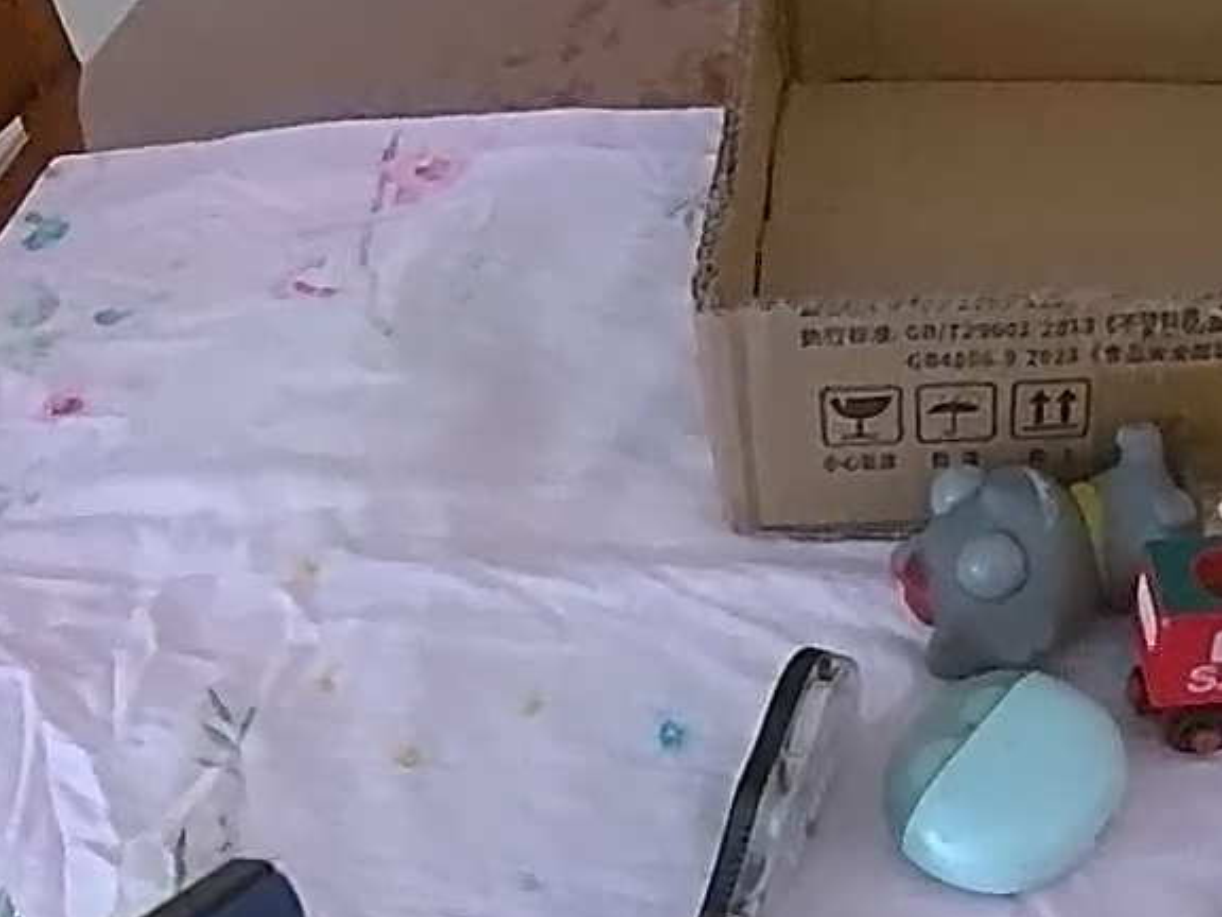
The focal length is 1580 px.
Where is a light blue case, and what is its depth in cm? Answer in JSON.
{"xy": [1006, 809], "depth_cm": 34.2}
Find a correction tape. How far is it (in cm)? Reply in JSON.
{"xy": [769, 852], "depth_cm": 32.8}
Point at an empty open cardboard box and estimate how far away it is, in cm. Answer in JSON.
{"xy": [1172, 374], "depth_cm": 39.5}
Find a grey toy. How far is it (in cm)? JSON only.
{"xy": [996, 565], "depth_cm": 37.7}
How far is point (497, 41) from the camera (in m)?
0.679
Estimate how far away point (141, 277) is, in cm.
54.2
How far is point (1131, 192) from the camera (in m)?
0.539
